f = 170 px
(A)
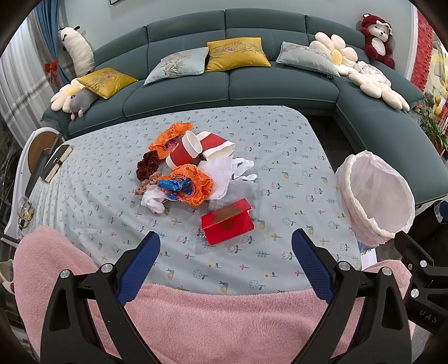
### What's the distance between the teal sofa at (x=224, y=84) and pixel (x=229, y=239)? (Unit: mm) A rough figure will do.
About 885 mm.

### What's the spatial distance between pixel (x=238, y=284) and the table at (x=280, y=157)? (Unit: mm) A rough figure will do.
About 303 mm.

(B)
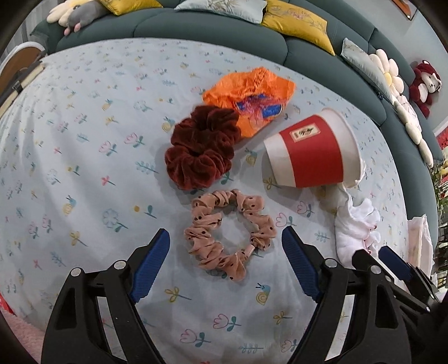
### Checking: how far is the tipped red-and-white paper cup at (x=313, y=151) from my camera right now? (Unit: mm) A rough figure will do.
About 137 mm.

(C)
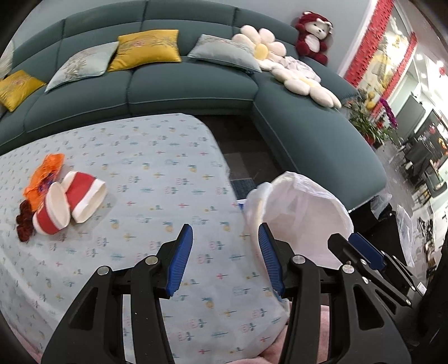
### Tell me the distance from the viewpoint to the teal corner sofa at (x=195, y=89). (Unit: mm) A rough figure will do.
About 755 mm.

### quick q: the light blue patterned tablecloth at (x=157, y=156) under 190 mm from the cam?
No.

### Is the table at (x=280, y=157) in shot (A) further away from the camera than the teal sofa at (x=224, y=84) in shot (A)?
No.

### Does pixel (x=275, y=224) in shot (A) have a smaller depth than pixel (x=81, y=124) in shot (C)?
Yes.

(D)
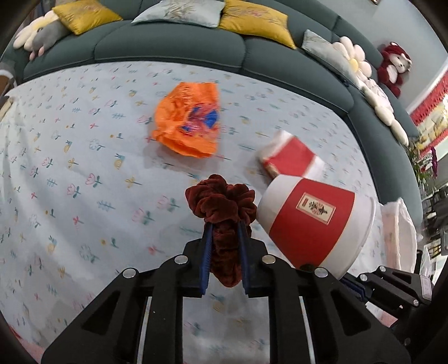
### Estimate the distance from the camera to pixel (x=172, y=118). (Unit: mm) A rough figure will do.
About 205 mm.

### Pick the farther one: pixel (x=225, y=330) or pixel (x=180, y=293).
Pixel (x=225, y=330).

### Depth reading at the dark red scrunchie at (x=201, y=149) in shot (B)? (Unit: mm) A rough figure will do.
About 149 mm.

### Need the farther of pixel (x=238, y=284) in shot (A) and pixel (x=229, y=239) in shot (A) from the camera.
Pixel (x=229, y=239) in shot (A).

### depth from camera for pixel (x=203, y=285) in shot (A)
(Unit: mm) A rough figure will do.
About 252 mm.

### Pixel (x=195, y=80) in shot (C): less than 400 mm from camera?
No.

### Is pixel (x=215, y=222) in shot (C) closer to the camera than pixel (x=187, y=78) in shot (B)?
No.

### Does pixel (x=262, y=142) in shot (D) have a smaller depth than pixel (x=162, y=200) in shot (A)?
Yes.

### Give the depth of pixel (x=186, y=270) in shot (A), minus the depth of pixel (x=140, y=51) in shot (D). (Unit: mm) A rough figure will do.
-227 mm.

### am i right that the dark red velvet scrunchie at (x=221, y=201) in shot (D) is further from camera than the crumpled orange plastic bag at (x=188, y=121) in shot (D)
No.

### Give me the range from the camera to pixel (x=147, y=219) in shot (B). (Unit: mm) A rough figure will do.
About 132 mm.

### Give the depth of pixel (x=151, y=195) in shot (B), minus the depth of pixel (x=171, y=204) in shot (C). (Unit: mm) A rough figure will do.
-153 mm.

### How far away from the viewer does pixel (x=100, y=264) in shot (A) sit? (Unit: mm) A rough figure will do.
About 273 mm.

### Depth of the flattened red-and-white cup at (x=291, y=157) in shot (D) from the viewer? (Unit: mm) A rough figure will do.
About 207 mm.

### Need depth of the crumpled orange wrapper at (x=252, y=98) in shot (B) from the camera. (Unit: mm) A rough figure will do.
About 211 mm.

